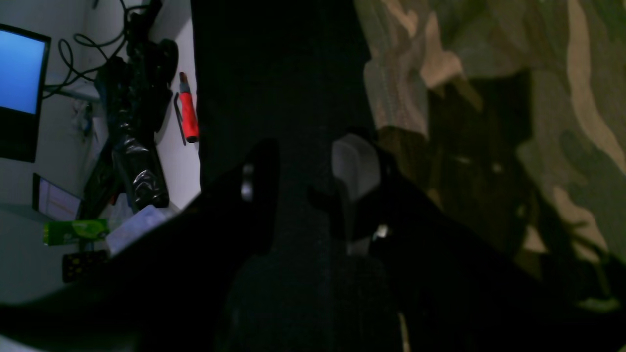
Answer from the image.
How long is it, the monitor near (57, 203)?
Roughly 19.6 cm.
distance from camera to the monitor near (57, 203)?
Depth: 97.3 cm.
